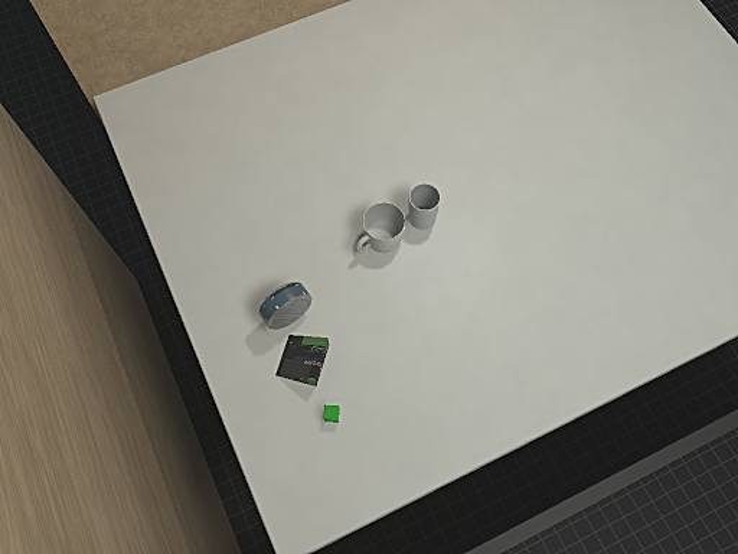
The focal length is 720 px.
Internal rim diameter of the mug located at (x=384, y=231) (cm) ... 7 cm
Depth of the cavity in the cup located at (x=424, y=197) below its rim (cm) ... 7 cm
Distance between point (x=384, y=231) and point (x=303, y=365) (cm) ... 28 cm
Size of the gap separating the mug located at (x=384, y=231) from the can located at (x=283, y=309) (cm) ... 11 cm
